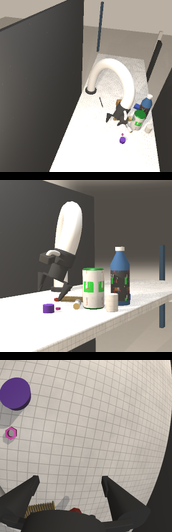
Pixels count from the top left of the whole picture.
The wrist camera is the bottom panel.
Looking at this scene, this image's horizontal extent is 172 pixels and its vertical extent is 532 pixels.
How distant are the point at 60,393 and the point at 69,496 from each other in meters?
0.144

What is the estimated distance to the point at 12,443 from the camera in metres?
0.118

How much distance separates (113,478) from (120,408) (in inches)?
4.52

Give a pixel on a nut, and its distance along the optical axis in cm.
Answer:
(7, 434), 11.0 cm

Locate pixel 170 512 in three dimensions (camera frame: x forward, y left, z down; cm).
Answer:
(33.7, -34.9, 26.8)

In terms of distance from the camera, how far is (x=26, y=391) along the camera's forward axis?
0.313ft

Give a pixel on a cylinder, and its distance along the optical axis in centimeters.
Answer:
(15,394), 9.1 centimeters

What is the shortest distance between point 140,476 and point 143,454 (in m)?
0.049

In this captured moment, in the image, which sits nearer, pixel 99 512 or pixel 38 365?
pixel 38 365

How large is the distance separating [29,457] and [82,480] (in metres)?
0.083

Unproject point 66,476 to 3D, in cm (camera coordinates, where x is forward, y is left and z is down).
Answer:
(15.6, 2.6, 4.3)

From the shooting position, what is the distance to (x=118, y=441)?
0.593 feet

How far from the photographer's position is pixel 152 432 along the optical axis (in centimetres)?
21.7

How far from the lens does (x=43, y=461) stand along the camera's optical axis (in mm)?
138

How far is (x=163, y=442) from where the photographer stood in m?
0.247

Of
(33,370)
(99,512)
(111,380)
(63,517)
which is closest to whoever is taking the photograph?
(63,517)

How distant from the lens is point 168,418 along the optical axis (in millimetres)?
240

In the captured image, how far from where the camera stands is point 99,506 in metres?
0.196
